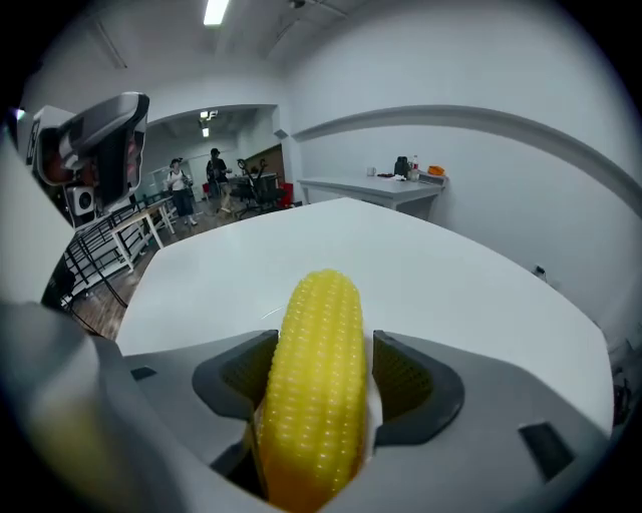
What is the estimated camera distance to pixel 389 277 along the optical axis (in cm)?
20.0

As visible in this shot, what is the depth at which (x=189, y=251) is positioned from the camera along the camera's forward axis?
10.97 inches

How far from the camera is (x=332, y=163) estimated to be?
7.246 ft

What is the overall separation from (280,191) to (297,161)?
0.840 meters

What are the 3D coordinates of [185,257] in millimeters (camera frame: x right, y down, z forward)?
(-297, 3, 264)

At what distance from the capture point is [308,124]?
80.37 inches

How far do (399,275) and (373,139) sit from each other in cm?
202.4

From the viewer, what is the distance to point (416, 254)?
23.8 cm

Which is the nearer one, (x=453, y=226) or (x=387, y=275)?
(x=387, y=275)

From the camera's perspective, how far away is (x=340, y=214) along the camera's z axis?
15.68 inches

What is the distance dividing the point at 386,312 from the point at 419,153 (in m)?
1.775

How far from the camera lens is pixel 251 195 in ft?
8.911

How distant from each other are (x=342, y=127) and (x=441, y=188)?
1574 mm

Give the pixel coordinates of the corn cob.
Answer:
(316,372)

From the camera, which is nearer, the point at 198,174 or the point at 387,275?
the point at 387,275

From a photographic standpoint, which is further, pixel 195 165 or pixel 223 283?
pixel 195 165

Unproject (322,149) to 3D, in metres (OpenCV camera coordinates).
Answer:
(0.016, -1.776, 2.237)

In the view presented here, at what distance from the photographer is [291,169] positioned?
112.12 inches
